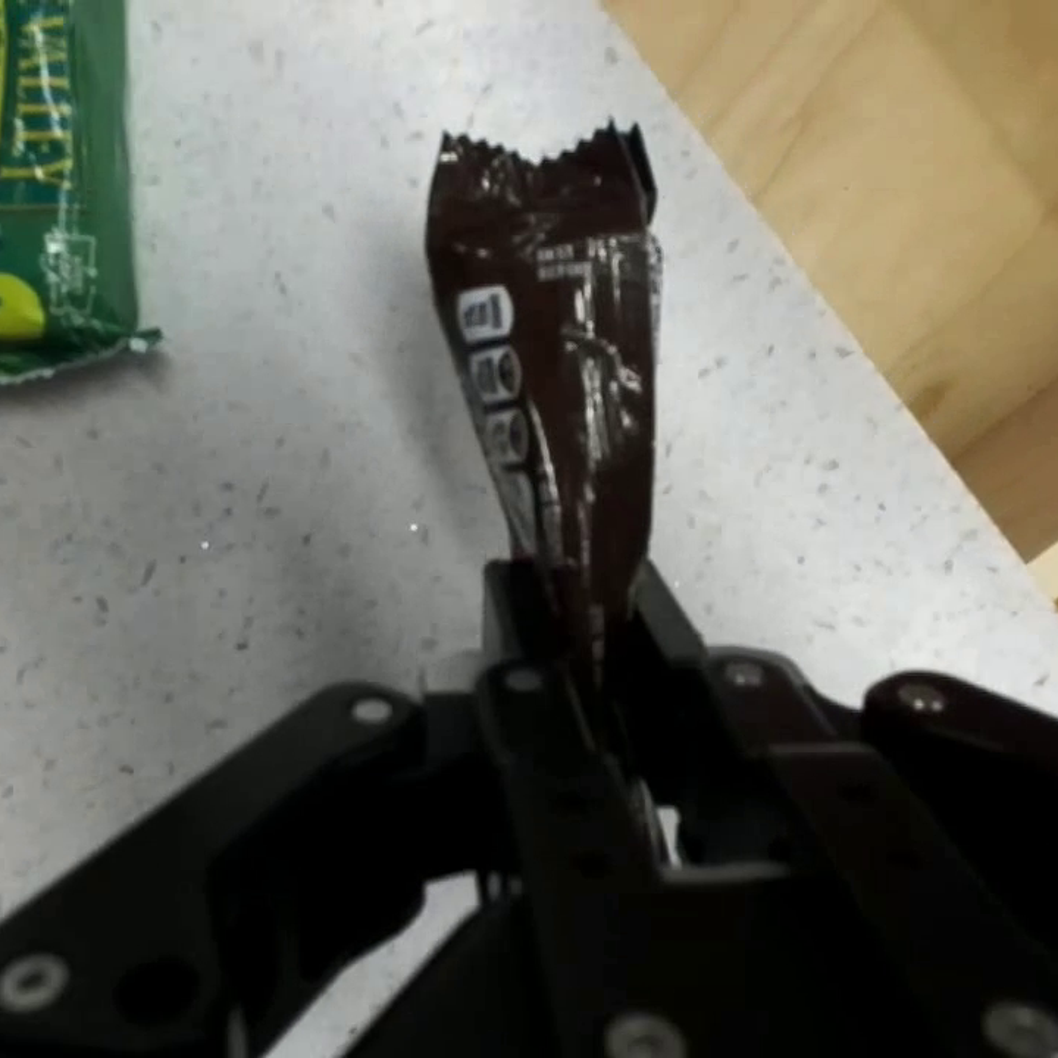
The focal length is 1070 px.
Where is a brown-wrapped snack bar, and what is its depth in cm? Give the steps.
Pixel: (541, 244)
Opposite edges: (538, 161), (563, 613)
Span in pixels = sqrt((563 - 538)**2 + (613 - 161)**2) = 453 px
Real span ~ 6.3 cm
Distance = focal length * real span / span in pixels = 1070 * 6.3 / 453 = 14.9 cm
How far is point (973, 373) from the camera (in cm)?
35.4
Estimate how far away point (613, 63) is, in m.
0.20
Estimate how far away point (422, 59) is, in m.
0.20
